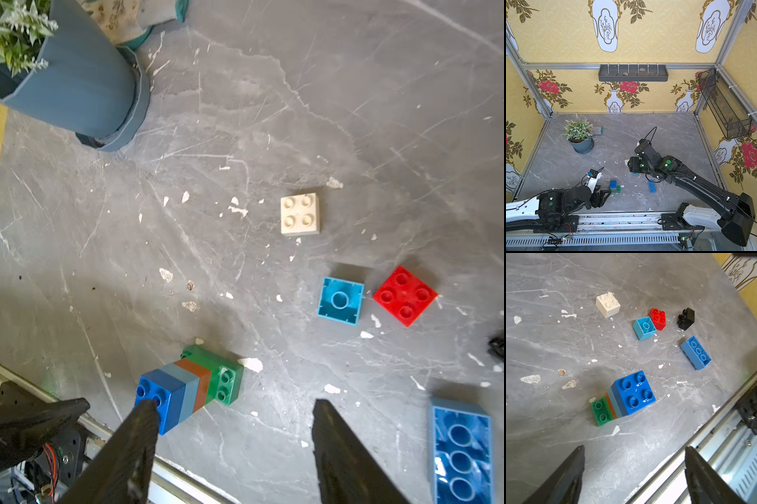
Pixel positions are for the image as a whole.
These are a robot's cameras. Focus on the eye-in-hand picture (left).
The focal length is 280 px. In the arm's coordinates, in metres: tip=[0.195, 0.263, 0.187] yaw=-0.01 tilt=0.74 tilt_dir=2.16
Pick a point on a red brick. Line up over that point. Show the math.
Red brick: at (406, 296)
Going straight down, the gripper lands at: (322, 338)
Offset right in the image ≈ 0.065 m
Offset up in the image ≈ 0.036 m
Image right, in the arm's axes = (cos(yaw), sin(yaw)) = (cos(-0.01), sin(-0.01)) = (1.000, -0.010)
Image up, in the arm's axes = (-sin(yaw), cos(yaw)) = (0.010, 1.000)
Move = offset right * image right + offset up * image up = 0.065 * (1.000, -0.010) + 0.036 * (0.010, 1.000) = (0.065, 0.035) m
New position = tip + move = (0.195, 0.263) + (0.065, 0.035) = (0.260, 0.298) m
Distance to move = sqrt(0.065^2 + 0.035^2) = 0.074 m
Lined up already (within 0.02 m)? 0.074 >= 0.02, so no
